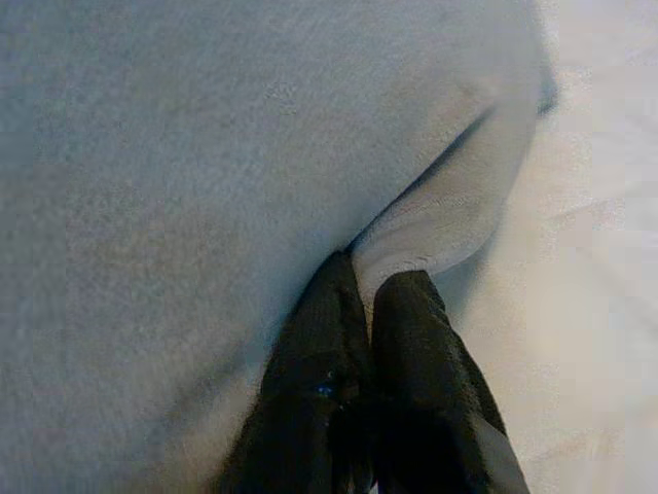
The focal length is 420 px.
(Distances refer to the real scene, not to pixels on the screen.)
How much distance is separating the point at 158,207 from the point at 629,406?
0.600ft

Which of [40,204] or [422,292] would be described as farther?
[422,292]

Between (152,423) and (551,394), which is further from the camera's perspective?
(551,394)

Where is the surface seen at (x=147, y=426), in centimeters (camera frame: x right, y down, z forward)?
(-2.8, 2.9, 6.6)

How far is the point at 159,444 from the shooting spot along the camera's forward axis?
67mm

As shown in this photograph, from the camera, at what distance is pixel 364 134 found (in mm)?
82

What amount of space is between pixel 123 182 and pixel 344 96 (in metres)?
0.040

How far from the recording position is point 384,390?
66 millimetres

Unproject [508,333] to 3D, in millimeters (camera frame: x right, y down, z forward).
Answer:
(79, 39, 181)

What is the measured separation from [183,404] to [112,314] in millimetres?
19

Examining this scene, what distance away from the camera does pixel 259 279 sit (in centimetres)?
7.2

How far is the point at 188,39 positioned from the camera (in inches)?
2.45

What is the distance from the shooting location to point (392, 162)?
0.091 meters

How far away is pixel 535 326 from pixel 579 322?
0.019 meters

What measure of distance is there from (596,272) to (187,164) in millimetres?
198

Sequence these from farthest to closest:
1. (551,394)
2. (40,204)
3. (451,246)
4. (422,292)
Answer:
(551,394), (451,246), (422,292), (40,204)

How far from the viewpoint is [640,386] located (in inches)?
6.36

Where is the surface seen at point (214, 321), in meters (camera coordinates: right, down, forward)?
(-0.018, 0.013, 0.068)

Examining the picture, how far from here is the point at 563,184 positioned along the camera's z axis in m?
0.229

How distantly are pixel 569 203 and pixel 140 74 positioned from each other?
0.733 ft

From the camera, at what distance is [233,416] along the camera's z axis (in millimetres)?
69

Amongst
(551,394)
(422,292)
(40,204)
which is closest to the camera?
(40,204)
